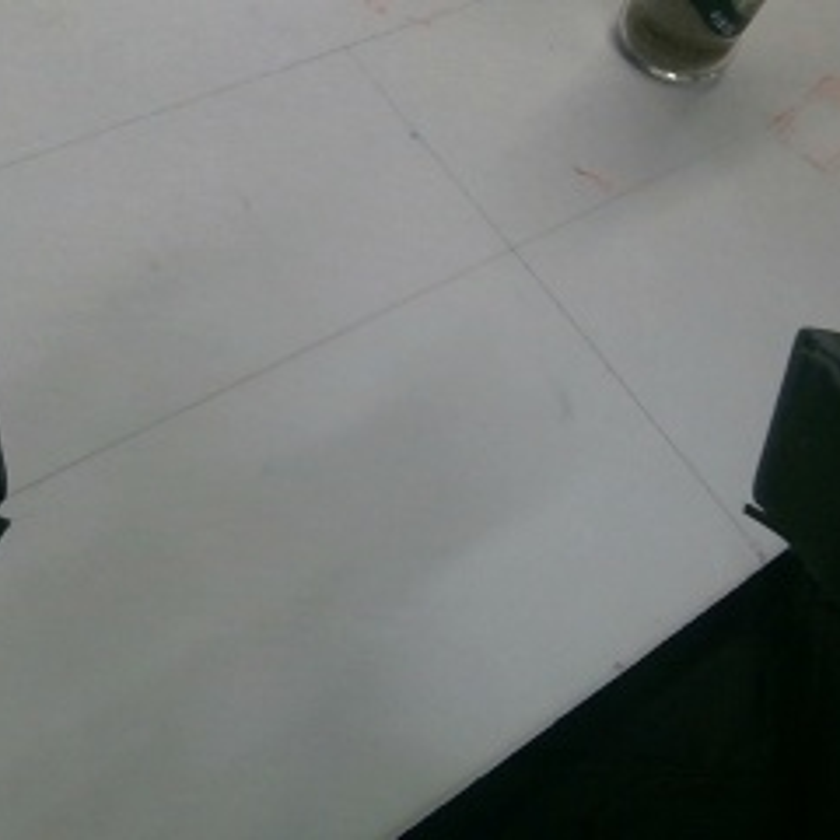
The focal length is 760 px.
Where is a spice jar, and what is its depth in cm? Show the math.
Pixel: (684, 50)
Endpoints: (621, 42), (736, 42)
Size in pixels = 736 - 621 = 115 px
Real size ~ 3.5 cm
Depth = focal length * real size / size in pixels = 760 * 3.5 / 115 = 23.1 cm
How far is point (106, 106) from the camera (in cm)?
22.2
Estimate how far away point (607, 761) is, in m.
0.160
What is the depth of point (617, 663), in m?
0.169
